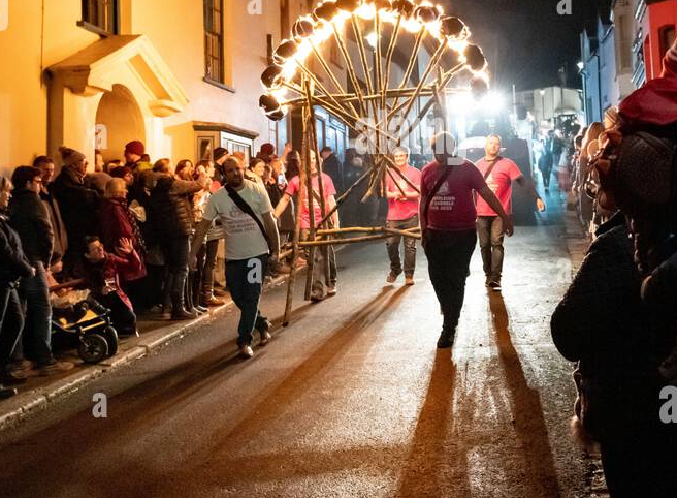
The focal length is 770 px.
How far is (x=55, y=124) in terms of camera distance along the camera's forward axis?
11072 millimetres

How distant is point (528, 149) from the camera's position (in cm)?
2066

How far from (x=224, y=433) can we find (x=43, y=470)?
45.2 inches

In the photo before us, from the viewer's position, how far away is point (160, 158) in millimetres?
12845

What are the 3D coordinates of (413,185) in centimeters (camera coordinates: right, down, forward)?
(93, -79, 944)

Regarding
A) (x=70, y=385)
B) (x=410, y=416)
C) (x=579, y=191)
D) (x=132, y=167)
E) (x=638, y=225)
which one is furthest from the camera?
(x=579, y=191)

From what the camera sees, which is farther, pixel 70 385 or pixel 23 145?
pixel 23 145

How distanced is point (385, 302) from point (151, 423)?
16.5 ft

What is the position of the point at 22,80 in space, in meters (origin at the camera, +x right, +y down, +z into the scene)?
(-4.14, -2.24, 10.43)

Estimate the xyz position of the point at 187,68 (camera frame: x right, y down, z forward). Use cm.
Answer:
(-308, -372, 1596)

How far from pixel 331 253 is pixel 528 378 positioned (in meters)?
5.59

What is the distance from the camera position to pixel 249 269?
8047mm

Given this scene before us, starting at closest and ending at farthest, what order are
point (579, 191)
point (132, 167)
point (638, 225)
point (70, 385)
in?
point (638, 225) < point (70, 385) < point (132, 167) < point (579, 191)

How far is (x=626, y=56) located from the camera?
34.9 metres

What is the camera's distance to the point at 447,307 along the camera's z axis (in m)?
7.74

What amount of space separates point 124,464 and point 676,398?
3799 mm

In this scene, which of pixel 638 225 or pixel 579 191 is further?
pixel 579 191

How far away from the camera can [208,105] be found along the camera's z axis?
666 inches

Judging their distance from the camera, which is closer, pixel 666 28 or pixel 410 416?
pixel 410 416

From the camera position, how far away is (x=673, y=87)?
246 centimetres

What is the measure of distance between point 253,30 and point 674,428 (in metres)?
18.6

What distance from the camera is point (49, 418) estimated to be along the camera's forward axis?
653cm

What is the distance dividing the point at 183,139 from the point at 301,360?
877 cm
